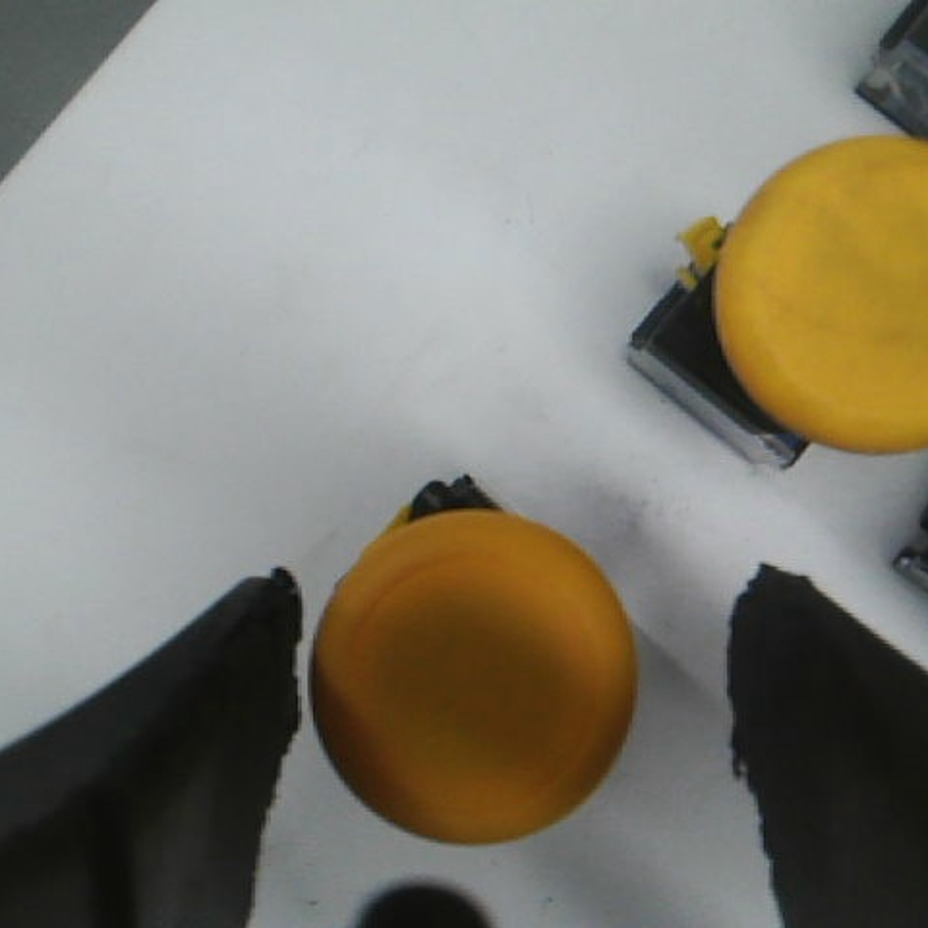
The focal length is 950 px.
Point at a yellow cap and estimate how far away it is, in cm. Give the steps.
Position in the image: (880, 289)
Endpoints: (877, 138), (877, 451)
Size in the image = 451 - 138 = 313 px
Actual size ≈ 3.7 cm
Distance from the camera = focal length · actual size / size in the image = 950 · 3.7 / 313 = 11.2 cm
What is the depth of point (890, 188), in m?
0.112
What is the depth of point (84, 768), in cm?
7.3
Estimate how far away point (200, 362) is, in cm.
18.5
